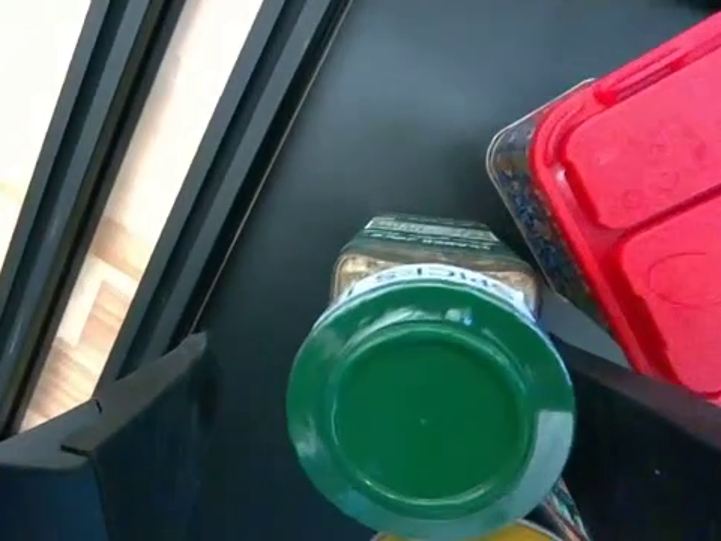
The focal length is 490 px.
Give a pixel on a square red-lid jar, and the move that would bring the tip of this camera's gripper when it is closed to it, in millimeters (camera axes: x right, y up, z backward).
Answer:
[682, 196], offset (55, 33, 19)

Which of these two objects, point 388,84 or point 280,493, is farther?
point 280,493

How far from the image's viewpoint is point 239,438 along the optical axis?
20.8 cm

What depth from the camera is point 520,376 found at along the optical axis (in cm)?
7.2

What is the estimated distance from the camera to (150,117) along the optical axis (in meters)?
0.181

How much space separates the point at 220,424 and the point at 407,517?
0.496 feet

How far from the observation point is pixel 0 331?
193 mm

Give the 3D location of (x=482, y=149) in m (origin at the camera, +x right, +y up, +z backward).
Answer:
(0.041, 0.041, -0.169)

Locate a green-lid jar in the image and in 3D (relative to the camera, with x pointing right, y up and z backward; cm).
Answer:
(431, 406), at (1.1, -2.1, -7.4)

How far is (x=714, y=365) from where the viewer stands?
95 millimetres

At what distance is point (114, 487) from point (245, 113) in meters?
0.134

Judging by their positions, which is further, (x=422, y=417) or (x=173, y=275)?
(x=173, y=275)

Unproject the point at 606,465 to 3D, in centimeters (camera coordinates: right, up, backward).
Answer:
(4.0, -3.2, -8.2)

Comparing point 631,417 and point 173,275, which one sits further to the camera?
point 173,275

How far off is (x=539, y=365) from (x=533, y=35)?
0.417 ft

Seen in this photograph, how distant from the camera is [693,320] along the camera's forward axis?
0.094 m

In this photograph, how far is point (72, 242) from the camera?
0.190m

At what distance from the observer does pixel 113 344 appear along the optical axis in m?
0.202

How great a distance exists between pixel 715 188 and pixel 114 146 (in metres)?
0.184
